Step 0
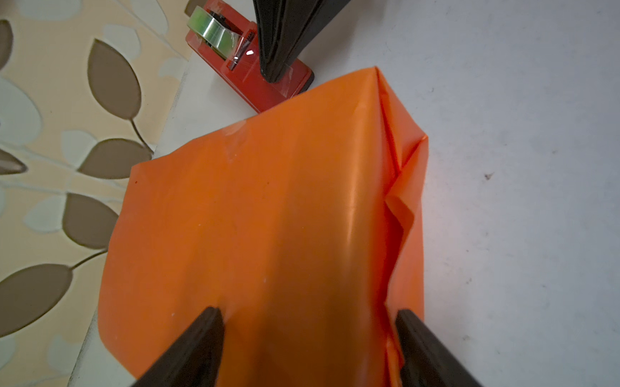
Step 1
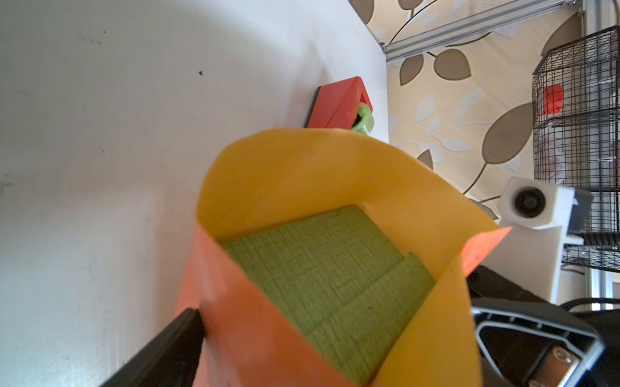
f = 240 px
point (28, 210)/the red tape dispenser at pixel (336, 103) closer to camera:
point (28, 210)
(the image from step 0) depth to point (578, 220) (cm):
10
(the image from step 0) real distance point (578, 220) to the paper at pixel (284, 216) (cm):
12
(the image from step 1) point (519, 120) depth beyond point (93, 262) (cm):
42
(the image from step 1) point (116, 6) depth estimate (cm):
15
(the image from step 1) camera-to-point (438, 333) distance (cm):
8
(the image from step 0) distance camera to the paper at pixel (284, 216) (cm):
10
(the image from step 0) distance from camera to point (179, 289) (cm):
13
